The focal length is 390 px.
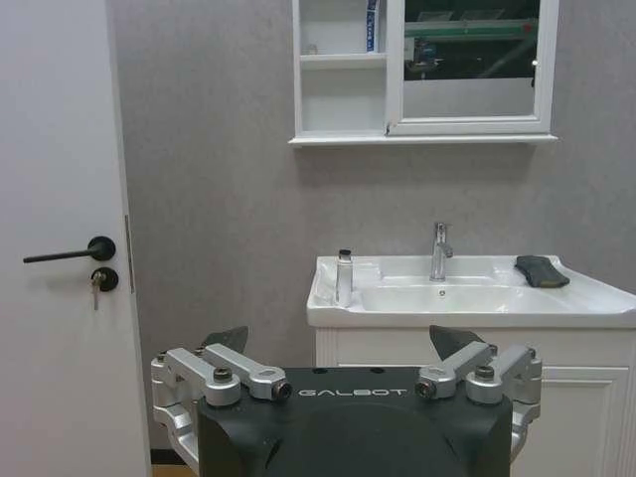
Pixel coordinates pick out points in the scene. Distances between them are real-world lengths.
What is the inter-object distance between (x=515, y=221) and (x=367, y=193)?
0.50m

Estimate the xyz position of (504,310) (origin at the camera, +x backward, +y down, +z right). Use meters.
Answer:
(-1.176, 0.203, 0.558)

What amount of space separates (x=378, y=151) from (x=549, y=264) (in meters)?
0.65

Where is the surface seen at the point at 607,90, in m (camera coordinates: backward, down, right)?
(-1.225, -0.481, 0.910)

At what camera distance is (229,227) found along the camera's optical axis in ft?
4.44

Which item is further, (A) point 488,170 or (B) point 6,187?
(A) point 488,170

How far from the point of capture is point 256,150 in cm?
130.9

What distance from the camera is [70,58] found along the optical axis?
2.427 ft

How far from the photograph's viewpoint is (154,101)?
4.271 feet

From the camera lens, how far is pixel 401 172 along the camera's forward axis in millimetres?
1294

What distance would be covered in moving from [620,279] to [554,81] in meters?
0.70

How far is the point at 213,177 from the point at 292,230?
32.4cm

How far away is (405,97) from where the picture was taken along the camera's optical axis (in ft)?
3.86

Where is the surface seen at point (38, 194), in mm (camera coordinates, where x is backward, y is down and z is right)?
(-770, -97, -559)

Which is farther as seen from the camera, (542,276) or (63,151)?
(542,276)

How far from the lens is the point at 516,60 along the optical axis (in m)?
1.15

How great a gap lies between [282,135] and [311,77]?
8.16 inches

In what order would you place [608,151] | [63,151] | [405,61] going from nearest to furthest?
[63,151], [405,61], [608,151]

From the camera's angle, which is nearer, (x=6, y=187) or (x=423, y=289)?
(x=6, y=187)

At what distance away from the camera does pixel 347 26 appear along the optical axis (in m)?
1.23

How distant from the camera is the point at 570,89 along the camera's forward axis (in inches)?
48.39

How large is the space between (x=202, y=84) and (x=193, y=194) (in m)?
0.36

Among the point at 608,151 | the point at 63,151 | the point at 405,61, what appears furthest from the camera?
the point at 608,151
